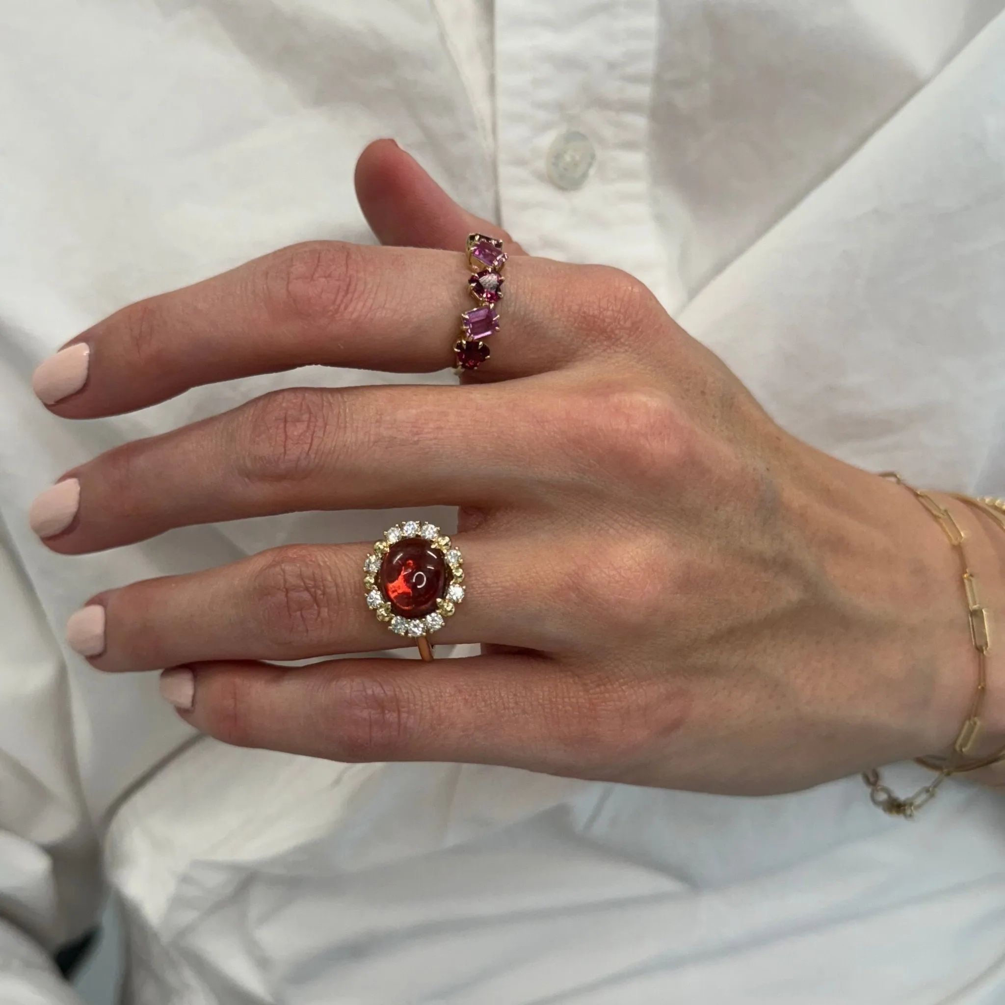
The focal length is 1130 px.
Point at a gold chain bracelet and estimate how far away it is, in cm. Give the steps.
Location: (980, 692)
Endpoints: (911, 818), (965, 498)
Apparent size = √((965 - 911)² + (818 - 498)²) = 325 px
True size ≈ 5.9 cm
Depth = focal length × true size / apparent size = 1130 × 5.9 / 325 = 20.5 cm
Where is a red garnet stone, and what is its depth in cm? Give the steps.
Location: (413, 577)
Endpoints: (413, 538), (413, 617)
Apparent size = 617 - 538 = 79 px
True size ≈ 1.1 cm
Depth = focal length × true size / apparent size = 1130 × 1.1 / 79 = 15.7 cm
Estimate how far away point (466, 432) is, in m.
0.162
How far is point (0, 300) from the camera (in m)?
0.174
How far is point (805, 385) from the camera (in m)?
0.205
